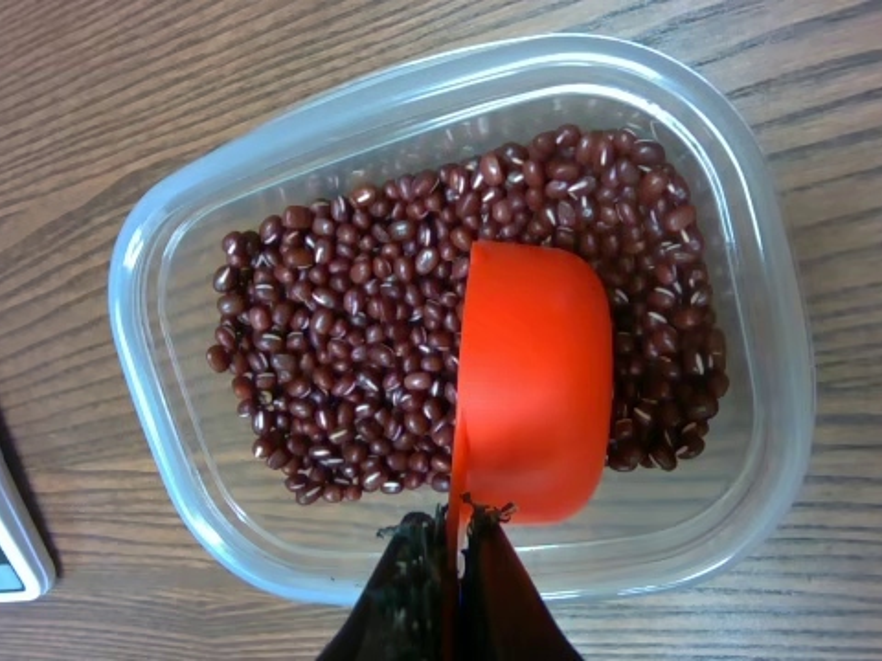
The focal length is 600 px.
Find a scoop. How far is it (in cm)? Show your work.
Position in the image: (537, 333)
Endpoints: (525, 521), (544, 248)
Size in pixels = √((544 - 525)² + (521 - 248)²) = 274 px
Physical size ≈ 5.8 cm
Depth = focal length · physical size / size in pixels = 600 · 5.8 / 274 = 12.7 cm
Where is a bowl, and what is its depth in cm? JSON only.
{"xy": [667, 524], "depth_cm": 19.5}
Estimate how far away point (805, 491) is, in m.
0.18
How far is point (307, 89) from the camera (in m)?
0.20
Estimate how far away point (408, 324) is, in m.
0.17
